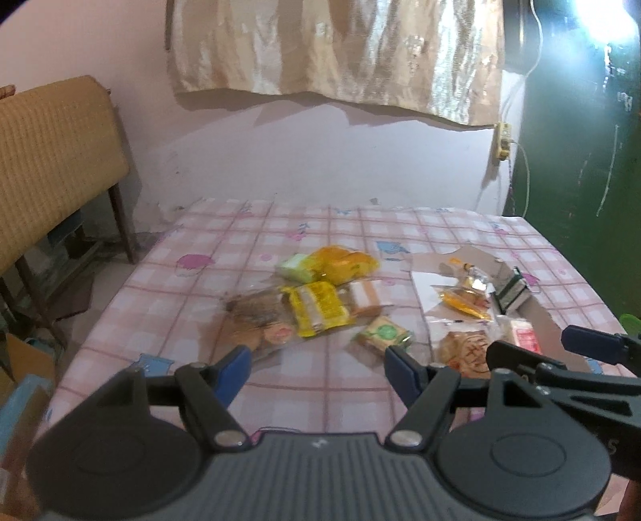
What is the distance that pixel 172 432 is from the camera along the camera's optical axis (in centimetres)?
5.7

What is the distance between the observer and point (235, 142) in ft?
3.217

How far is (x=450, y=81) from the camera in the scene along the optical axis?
0.831 metres

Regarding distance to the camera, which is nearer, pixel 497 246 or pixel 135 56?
pixel 497 246

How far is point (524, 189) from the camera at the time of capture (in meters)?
0.962

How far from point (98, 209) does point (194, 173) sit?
1.705 ft

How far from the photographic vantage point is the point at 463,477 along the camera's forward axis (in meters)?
0.043

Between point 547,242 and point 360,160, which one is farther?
point 360,160

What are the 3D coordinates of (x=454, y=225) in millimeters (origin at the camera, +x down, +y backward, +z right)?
(-118, -597, 292)

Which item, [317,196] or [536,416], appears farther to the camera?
[317,196]

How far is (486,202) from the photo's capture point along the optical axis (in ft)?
3.723

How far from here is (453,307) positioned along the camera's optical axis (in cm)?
37.9

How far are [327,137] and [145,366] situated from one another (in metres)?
0.957

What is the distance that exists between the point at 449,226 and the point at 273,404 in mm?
516

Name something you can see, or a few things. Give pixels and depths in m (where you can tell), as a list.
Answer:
- curtain [337,52]: 0.797 m
- green-labelled biscuit packet [385,335]: 0.322 m
- yellow packet [317,307]: 0.358 m
- wicker-backed chair [52,160]
- orange bag [345,265]: 0.388 m
- pink checked tablecloth [160,305]: 0.362 m

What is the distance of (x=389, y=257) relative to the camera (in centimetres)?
48.4

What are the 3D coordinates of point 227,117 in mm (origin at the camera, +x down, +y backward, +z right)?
(-583, -921, -332)

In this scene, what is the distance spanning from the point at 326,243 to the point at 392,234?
13.4 cm
